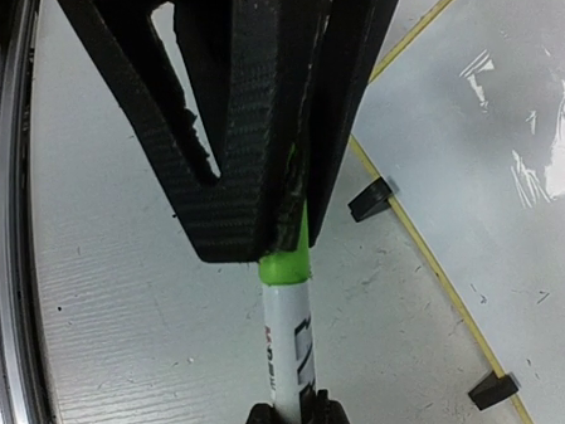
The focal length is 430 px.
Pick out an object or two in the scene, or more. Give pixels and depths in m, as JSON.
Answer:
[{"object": "whiteboard", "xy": [555, 190], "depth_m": 0.217}, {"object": "white barrel", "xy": [288, 341], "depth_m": 0.088}, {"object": "green cap", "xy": [286, 266], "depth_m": 0.088}]

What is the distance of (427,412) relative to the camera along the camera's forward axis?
0.261 m

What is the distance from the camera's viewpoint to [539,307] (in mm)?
230

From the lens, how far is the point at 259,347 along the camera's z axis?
26.6cm

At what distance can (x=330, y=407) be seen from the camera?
8.7 centimetres

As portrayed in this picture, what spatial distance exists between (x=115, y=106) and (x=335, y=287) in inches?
8.48

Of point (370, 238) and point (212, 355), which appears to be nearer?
point (212, 355)

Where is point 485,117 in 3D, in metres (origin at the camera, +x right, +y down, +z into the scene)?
(0.122, -0.057, 0.238)

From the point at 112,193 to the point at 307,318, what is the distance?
0.238 meters

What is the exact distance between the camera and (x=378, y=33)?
0.095 m

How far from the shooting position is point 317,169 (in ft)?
0.312

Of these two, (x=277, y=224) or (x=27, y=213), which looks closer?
(x=277, y=224)

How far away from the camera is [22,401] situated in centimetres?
22.1

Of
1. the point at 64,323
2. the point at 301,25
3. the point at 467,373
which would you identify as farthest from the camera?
the point at 467,373

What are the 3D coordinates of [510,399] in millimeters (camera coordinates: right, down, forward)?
(166, 139, 268)

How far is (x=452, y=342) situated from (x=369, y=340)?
6.3 cm

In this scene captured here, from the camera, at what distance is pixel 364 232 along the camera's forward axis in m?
0.304

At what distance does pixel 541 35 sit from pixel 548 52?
0.010 m
